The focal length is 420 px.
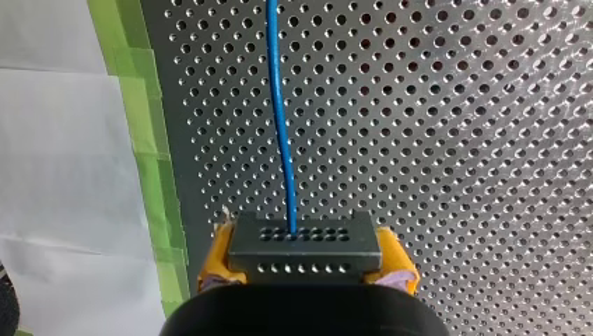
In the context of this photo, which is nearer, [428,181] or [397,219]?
[428,181]

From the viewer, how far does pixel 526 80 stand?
353 millimetres

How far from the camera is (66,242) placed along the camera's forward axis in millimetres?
556

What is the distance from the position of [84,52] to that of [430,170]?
1.144 feet

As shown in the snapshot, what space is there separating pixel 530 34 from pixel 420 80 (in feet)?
0.293

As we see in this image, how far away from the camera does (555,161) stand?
0.388 m

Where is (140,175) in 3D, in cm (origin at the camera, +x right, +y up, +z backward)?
(-17.4, 0.4, -46.5)

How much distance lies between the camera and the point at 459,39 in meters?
0.345

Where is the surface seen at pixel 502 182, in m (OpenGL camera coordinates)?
(0.196, -0.003, -0.405)

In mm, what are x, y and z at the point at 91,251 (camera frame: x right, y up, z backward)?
(-269, -93, -550)

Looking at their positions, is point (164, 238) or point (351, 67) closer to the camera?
point (351, 67)

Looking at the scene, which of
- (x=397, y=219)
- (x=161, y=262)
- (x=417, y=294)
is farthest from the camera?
(x=161, y=262)

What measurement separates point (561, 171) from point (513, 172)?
41mm

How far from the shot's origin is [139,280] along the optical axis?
0.555m

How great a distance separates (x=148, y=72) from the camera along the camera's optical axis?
15.75 inches

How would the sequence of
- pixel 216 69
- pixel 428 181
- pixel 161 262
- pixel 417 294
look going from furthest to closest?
pixel 161 262, pixel 417 294, pixel 428 181, pixel 216 69

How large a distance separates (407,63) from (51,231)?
19.22 inches

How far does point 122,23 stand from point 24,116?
0.174m

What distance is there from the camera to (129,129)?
1.432 feet

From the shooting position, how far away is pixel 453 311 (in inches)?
19.44

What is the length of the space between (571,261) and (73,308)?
643mm

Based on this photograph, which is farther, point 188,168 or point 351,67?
point 188,168

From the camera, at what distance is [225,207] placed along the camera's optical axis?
0.471 meters
